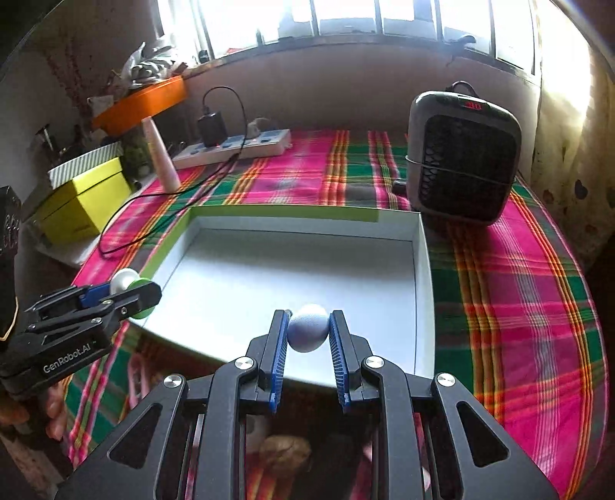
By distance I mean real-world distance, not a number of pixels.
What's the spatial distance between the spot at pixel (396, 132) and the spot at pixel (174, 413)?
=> 0.524 m
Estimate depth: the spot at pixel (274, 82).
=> 0.443 m
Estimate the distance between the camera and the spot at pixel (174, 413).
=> 0.049 m
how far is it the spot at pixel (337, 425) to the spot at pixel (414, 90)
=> 0.580 m
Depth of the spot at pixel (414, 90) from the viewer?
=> 0.380 m
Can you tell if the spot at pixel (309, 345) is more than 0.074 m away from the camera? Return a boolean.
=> true
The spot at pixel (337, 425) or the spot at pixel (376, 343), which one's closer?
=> the spot at pixel (337, 425)
